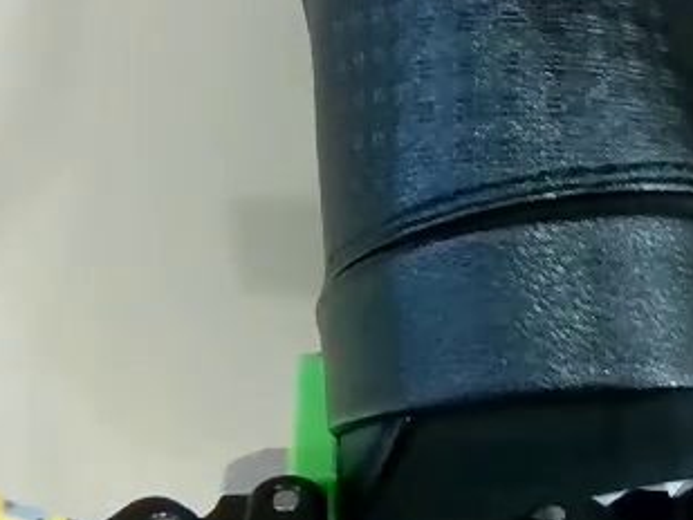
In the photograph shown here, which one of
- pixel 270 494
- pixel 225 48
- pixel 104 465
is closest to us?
pixel 270 494

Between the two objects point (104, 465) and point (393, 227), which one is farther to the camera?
point (104, 465)

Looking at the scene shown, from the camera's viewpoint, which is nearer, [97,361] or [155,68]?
[155,68]

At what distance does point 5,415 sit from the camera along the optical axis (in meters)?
0.268

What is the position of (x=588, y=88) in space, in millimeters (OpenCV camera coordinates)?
(30, -20, 95)

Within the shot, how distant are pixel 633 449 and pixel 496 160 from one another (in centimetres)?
3.8

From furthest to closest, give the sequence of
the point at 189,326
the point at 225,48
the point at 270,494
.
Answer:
the point at 189,326 → the point at 225,48 → the point at 270,494

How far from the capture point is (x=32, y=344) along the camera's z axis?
0.249 metres

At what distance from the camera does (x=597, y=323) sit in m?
0.090

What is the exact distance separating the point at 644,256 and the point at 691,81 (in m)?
0.027

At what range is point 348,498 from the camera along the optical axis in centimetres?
11.0

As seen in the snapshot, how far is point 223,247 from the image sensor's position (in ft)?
0.720

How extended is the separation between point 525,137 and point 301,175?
0.116 metres

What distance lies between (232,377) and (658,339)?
16.9 centimetres

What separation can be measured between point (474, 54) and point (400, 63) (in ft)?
0.033

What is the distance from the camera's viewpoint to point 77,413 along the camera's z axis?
26.1 centimetres

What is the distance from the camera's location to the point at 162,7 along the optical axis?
18.9 centimetres

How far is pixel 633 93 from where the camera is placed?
95 mm

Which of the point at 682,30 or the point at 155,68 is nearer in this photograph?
the point at 682,30

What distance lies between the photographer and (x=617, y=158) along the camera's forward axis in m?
0.093

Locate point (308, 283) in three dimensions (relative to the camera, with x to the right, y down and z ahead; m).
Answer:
(-0.010, 0.006, 0.221)

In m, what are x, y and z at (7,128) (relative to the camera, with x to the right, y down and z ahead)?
(-0.095, -0.035, 0.212)

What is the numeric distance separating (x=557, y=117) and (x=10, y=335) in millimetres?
209
